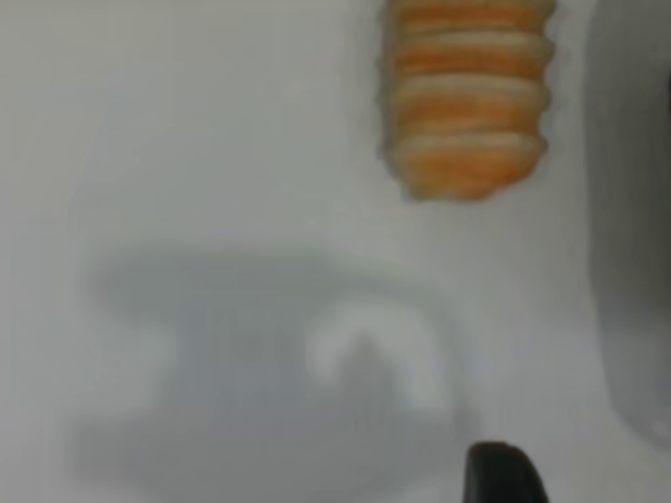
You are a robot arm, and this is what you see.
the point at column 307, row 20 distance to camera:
41 centimetres.
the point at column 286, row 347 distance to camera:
39 centimetres.
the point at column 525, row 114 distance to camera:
37 centimetres.
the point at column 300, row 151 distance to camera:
40 centimetres.
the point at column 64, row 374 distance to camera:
38 centimetres.
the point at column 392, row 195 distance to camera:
40 centimetres.
